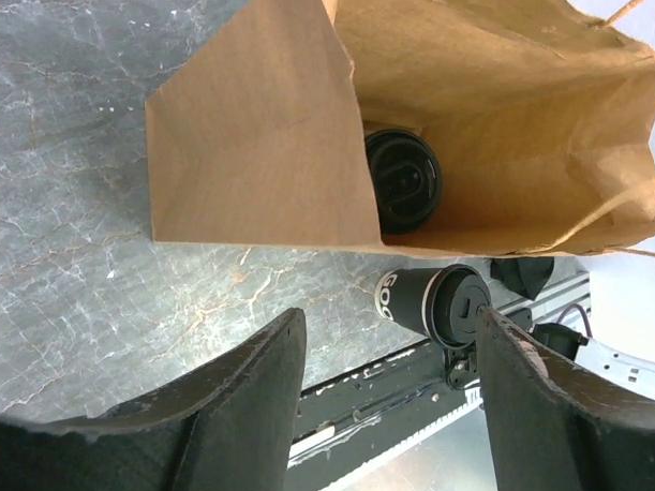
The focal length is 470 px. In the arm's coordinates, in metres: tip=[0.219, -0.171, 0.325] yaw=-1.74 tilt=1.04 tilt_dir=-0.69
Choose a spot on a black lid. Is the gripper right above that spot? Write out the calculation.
Black lid: at (405, 173)
Where the gripper would land: (152, 270)
Offset right in the image ~ 0.165 m
Offset up in the image ~ 0.080 m
Image right, in the arm's axes = (cos(yaw), sin(yaw)) = (cos(-1.74), sin(-1.74)) = (-0.168, -0.986)
Image up, in the arm's axes = (-sin(yaw), cos(yaw)) = (0.986, -0.168)
Move = offset right * image right + offset up * image up = 0.165 * (-0.168, -0.986) + 0.080 * (0.986, -0.168) = (0.051, -0.176) m
Goal = tip + move = (0.219, -0.171) + (0.051, -0.176) = (0.270, -0.347) m
Distance to move = sqrt(0.051**2 + (-0.176)**2) = 0.183 m
Lined up (within 0.02 m)? 0.183 >= 0.02, so no
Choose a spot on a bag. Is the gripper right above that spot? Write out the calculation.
Bag: at (509, 78)
Where the gripper would land: (152, 270)
Offset right in the image ~ 0.178 m
Offset up in the image ~ 0.136 m
Image right, in the arm's axes = (cos(yaw), sin(yaw)) = (cos(-1.74), sin(-1.74)) = (-0.168, -0.986)
Image up, in the arm's axes = (-sin(yaw), cos(yaw)) = (0.986, -0.168)
Move = offset right * image right + offset up * image up = 0.178 * (-0.168, -0.986) + 0.136 * (0.986, -0.168) = (0.104, -0.198) m
Goal = tip + move = (0.219, -0.171) + (0.104, -0.198) = (0.323, -0.369) m
Distance to move = sqrt(0.104**2 + (-0.198)**2) = 0.224 m
Lined up (within 0.02 m)? 0.224 >= 0.02, so no
